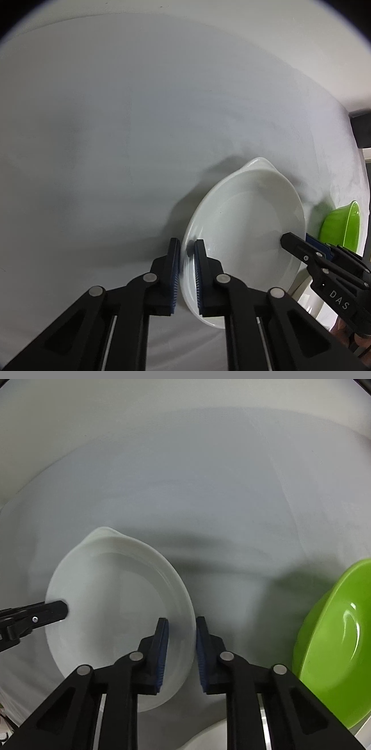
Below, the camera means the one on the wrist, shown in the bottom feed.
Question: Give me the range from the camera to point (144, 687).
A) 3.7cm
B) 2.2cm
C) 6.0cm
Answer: C)

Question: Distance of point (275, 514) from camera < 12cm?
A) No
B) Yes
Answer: A)

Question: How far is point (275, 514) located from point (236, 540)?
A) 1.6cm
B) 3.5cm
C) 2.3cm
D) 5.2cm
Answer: D)

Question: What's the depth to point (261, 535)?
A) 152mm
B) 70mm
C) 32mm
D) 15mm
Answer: A)

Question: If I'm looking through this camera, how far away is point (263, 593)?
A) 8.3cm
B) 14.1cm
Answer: B)

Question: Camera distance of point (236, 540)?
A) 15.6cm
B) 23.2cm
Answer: A)

